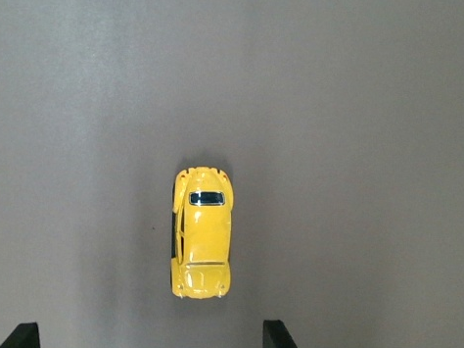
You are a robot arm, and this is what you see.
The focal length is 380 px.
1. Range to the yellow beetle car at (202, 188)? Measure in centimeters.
Maybe 29.3 centimeters.
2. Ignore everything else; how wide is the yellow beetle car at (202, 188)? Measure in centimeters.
Something like 4.6 centimeters.
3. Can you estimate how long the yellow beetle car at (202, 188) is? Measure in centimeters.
It's 10.6 centimeters long.
